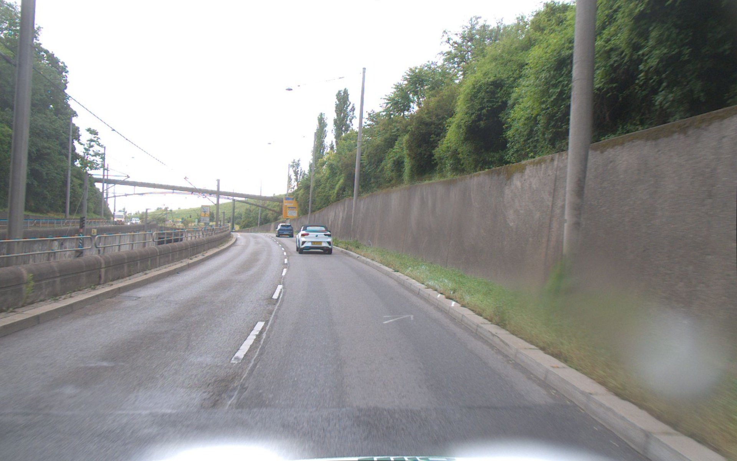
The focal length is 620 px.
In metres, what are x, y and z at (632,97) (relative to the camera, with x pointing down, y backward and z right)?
(-2.36, -11.91, 4.96)

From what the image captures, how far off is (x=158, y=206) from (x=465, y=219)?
57.4 meters

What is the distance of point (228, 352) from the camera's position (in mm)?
7503

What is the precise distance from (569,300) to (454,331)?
173 centimetres

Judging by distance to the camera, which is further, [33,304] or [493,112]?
[493,112]

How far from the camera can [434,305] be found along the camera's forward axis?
471 inches

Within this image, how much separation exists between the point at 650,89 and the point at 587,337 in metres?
5.67

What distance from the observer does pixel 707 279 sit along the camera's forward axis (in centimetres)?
628

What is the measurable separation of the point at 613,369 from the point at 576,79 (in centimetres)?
580

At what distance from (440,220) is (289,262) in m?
7.69

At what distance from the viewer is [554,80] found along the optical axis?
12.8 meters

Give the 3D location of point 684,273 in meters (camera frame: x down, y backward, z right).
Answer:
(0.48, -6.71, 3.35)

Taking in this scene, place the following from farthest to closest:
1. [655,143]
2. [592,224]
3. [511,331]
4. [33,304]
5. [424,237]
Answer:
[424,237] → [33,304] → [592,224] → [511,331] → [655,143]

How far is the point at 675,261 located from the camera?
6926mm

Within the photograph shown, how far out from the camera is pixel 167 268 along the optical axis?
17909 millimetres

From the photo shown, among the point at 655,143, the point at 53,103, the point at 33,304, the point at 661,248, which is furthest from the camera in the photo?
the point at 53,103

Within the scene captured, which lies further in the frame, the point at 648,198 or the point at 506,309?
the point at 506,309

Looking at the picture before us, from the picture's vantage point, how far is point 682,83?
33.2ft

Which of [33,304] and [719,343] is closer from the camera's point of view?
[719,343]

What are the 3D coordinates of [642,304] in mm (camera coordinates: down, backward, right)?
(892, -7476, 3235)

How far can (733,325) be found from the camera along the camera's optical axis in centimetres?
579

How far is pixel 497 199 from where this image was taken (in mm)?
14233

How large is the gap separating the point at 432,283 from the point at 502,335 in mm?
6471
